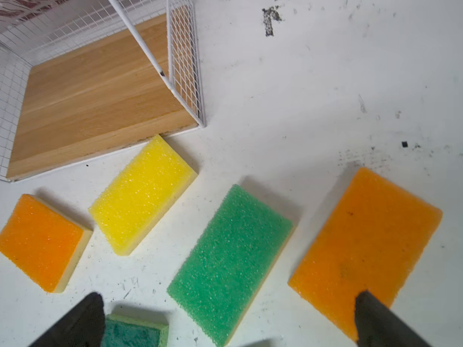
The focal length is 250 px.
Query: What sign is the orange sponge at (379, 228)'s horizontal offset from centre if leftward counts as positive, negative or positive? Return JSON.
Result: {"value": "negative"}
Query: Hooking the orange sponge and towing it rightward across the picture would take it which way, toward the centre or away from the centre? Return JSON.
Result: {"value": "away from the centre"}
